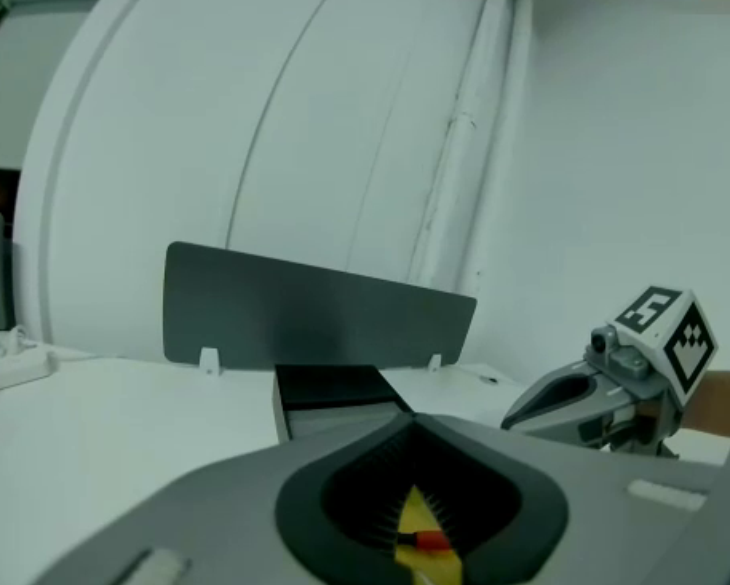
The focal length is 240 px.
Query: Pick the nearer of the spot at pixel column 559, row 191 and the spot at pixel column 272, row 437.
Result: The spot at pixel column 272, row 437 is closest.
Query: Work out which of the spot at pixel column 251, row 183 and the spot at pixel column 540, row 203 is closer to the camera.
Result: The nearer one is the spot at pixel column 251, row 183.
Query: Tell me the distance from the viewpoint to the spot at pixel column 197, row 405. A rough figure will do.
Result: That's 0.36 metres.
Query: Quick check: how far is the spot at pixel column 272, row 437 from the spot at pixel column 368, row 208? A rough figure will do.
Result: 0.56 metres or so.
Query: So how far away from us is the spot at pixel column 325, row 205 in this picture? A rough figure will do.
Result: About 0.60 metres.
